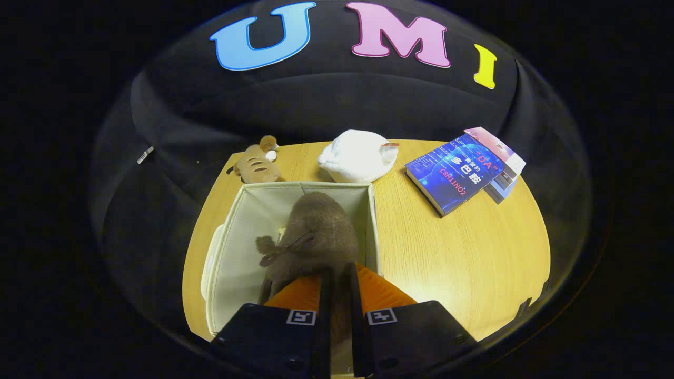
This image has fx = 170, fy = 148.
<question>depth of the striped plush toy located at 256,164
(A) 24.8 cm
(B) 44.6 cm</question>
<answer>(B) 44.6 cm</answer>
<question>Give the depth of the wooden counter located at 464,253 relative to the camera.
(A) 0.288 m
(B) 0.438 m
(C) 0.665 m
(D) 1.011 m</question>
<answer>(A) 0.288 m</answer>
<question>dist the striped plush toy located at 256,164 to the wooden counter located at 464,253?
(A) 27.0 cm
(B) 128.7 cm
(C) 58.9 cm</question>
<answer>(C) 58.9 cm</answer>
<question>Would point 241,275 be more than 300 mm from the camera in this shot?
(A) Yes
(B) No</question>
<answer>(B) No</answer>
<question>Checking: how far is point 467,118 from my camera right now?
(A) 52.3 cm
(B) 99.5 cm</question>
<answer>(A) 52.3 cm</answer>
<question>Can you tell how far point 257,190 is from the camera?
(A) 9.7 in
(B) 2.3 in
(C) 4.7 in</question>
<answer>(A) 9.7 in</answer>
